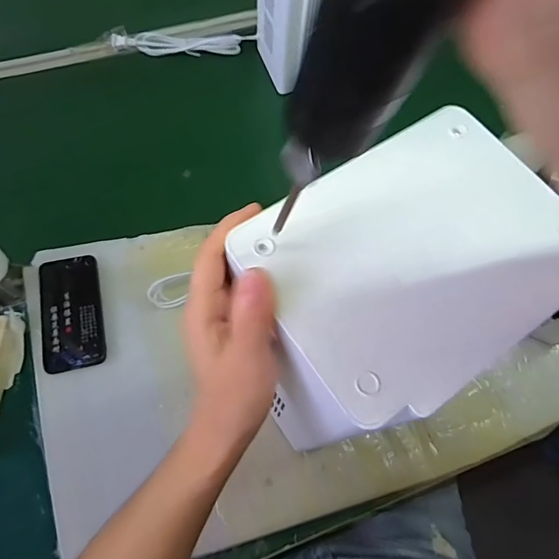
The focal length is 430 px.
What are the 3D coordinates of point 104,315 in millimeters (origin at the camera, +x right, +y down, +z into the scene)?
(-238, 49, 590)

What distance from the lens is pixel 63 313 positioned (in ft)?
1.902

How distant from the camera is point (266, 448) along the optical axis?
1.758 ft

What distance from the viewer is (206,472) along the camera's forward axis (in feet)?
0.885

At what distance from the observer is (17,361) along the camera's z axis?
0.576 m

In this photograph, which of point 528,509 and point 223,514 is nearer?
point 223,514

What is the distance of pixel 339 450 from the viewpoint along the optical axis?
543mm

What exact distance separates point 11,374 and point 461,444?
23.17 inches

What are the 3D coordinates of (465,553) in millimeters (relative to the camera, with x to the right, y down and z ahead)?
(259, 381, 604)

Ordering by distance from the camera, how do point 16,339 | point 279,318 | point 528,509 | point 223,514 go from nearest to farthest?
point 279,318 → point 223,514 → point 16,339 → point 528,509

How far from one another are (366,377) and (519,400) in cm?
46.8

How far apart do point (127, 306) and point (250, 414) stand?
1.296 ft

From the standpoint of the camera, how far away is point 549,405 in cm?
59.3

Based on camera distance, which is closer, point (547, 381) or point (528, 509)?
point (547, 381)

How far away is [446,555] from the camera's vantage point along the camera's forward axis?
1.917 feet

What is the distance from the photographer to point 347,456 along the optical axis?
0.541m

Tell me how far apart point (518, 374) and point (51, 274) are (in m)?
0.654

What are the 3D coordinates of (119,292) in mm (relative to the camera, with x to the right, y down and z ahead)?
(-222, 18, 603)

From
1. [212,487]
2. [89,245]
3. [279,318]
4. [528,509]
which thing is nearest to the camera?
[279,318]

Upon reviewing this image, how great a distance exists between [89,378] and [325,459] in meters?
0.316

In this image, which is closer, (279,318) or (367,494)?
(279,318)

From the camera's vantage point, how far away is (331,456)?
541mm

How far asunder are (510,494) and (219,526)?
3.458 feet
